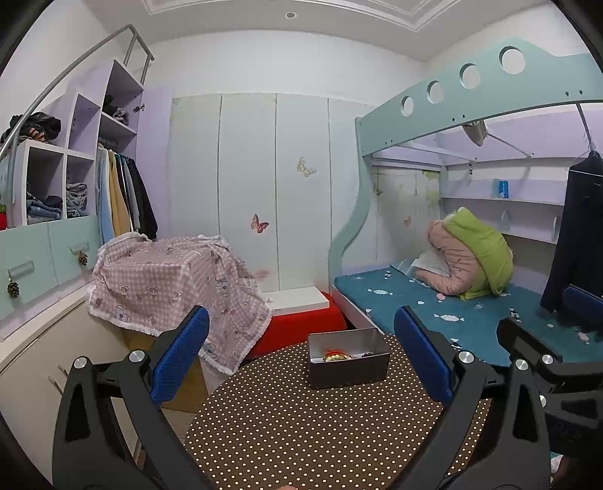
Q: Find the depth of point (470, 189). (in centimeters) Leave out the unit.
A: 154.7
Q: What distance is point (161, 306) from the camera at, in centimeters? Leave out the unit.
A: 77.0
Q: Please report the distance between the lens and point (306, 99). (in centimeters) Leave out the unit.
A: 148.6
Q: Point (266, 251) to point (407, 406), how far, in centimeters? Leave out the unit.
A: 140.6
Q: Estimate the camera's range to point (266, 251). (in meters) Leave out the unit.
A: 1.604
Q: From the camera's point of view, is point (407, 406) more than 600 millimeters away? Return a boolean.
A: False
